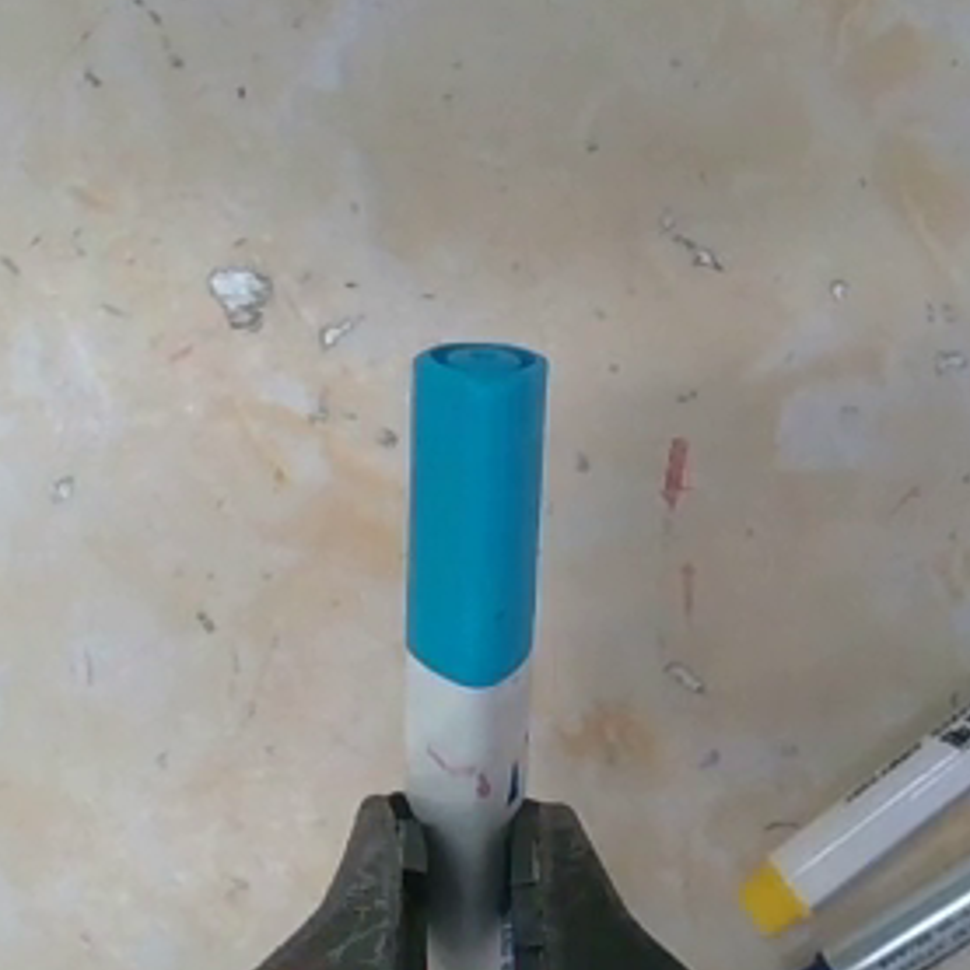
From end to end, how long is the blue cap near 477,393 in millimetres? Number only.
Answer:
31
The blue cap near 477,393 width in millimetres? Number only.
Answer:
12
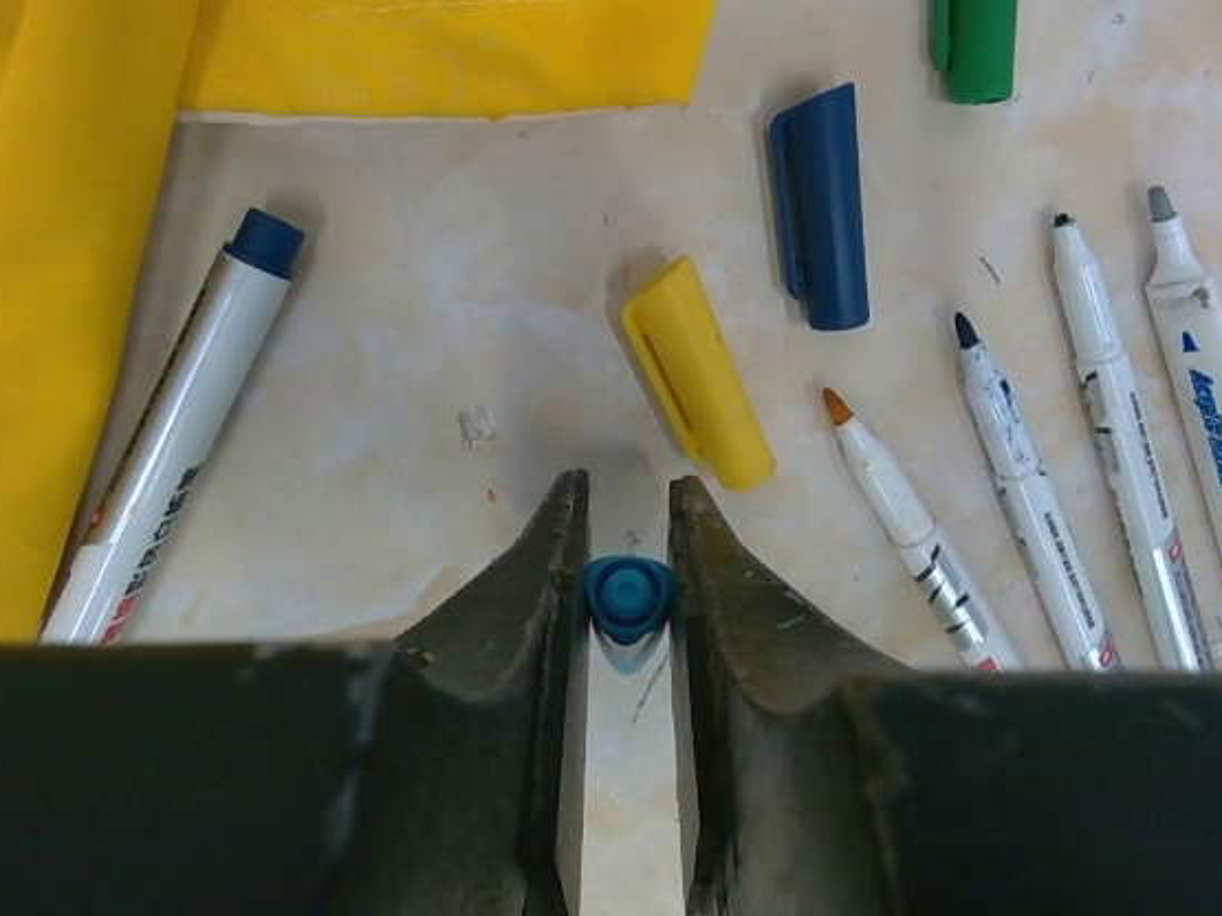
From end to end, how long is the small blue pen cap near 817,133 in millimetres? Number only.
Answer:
39
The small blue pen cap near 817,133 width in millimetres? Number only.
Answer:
14
